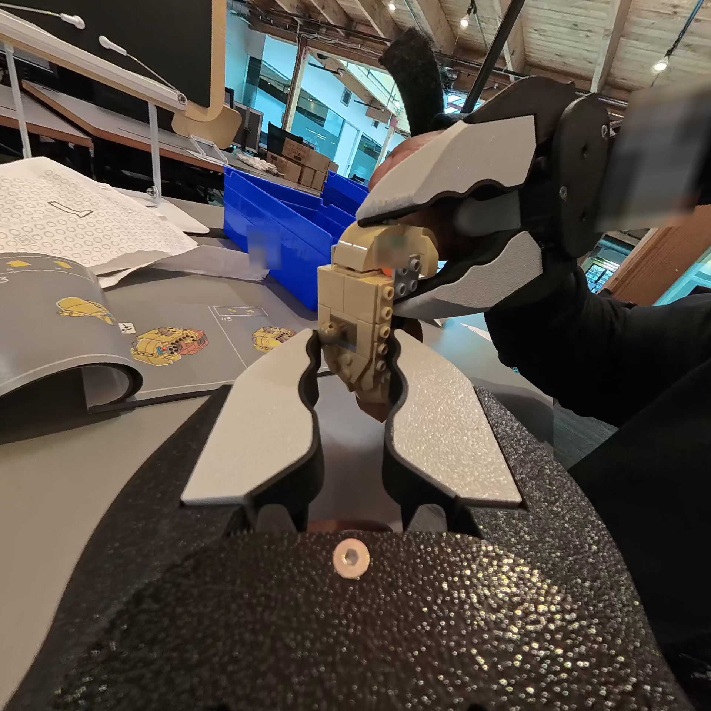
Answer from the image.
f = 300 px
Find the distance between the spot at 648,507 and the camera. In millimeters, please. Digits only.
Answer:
212
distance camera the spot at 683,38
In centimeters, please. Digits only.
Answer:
314.2
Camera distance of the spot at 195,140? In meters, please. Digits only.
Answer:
1.600
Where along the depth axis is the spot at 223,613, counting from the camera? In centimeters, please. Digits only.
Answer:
4.3
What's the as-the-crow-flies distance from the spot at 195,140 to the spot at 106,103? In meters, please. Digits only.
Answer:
0.676
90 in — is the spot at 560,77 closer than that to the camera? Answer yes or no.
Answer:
no
